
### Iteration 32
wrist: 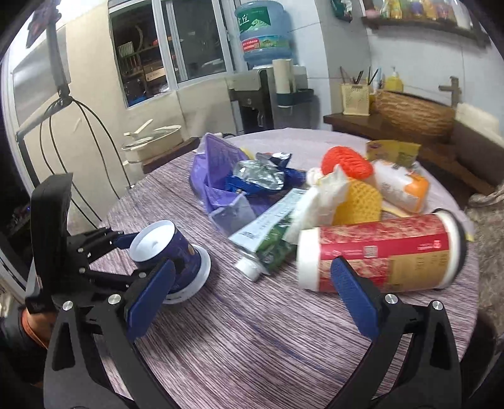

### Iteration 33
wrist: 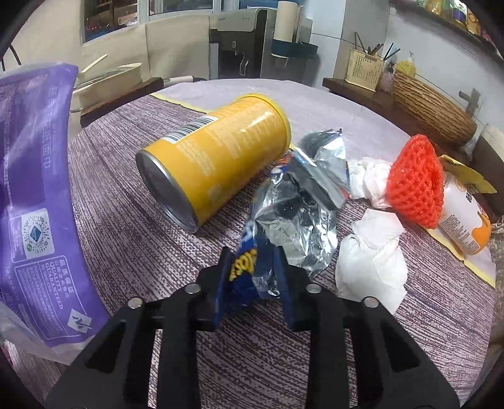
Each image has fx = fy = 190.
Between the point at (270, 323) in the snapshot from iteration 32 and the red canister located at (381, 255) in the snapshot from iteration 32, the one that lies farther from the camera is the point at (270, 323) in the snapshot from iteration 32.
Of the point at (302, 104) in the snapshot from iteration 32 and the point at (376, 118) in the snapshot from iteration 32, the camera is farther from the point at (302, 104) in the snapshot from iteration 32.

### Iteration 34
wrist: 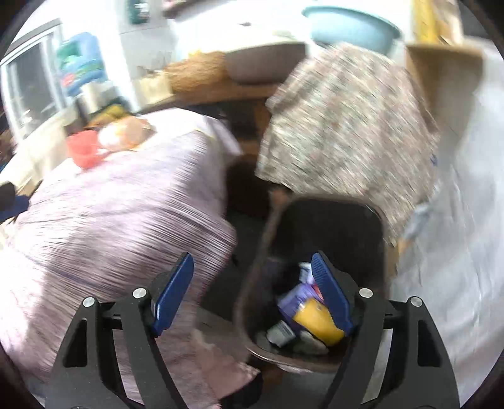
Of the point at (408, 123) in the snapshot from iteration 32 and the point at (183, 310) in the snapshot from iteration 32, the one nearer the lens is the point at (183, 310) in the snapshot from iteration 32.

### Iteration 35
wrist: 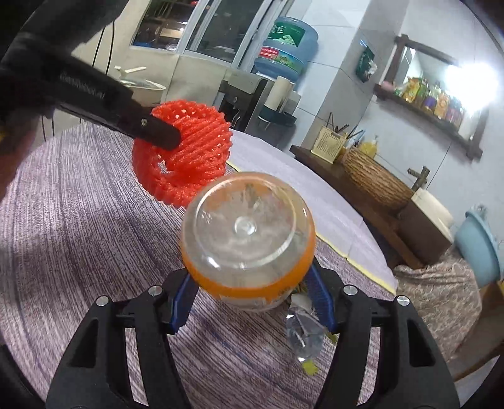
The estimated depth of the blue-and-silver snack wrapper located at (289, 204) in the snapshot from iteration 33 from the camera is 0.100 metres.
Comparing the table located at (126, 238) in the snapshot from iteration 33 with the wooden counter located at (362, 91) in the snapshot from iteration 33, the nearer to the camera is the table.
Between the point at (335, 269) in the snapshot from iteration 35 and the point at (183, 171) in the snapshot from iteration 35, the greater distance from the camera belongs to the point at (335, 269) in the snapshot from iteration 35.
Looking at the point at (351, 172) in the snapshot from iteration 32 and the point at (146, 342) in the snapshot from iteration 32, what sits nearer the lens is the point at (146, 342) in the snapshot from iteration 32.
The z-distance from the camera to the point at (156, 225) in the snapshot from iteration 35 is 0.207 metres.
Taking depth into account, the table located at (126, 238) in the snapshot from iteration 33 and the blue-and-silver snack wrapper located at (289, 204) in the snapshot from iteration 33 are 0.128 metres apart.
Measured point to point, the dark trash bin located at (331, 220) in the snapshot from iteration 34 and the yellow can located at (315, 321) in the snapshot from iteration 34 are 0.213 metres apart.
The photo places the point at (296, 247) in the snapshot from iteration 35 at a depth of 0.072 metres.
